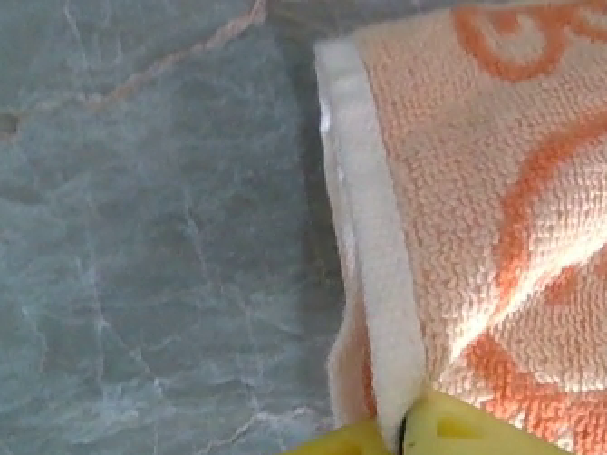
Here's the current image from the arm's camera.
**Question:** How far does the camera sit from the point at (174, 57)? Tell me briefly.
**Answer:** The distance between the lens and the point at (174, 57) is 6 in.

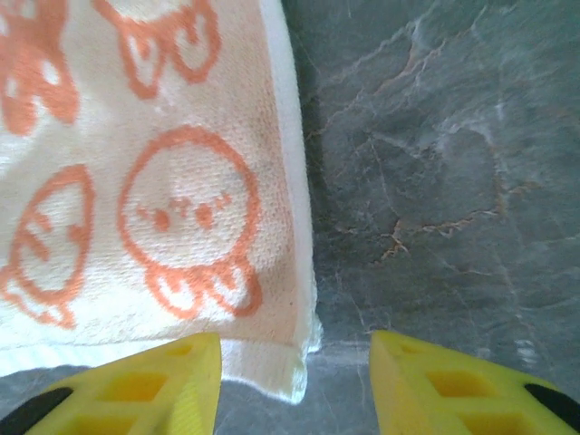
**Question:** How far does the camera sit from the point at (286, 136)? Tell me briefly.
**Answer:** The distance between the lens and the point at (286, 136) is 4 in.

